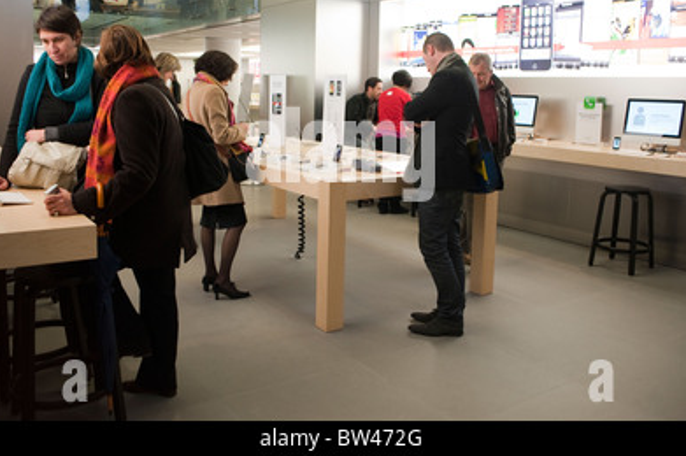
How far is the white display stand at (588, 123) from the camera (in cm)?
560.2
